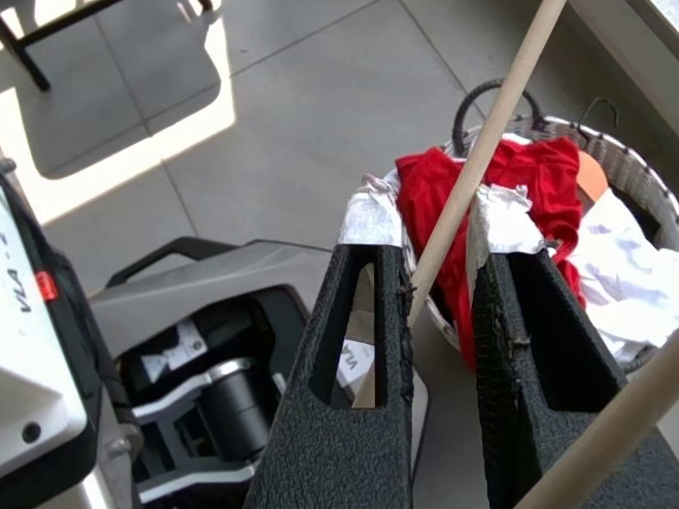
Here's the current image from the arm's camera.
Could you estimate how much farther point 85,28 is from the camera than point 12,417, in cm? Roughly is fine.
120
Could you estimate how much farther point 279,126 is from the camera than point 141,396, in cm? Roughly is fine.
36
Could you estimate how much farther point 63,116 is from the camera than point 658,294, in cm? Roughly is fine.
71
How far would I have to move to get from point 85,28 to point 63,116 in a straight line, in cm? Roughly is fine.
23
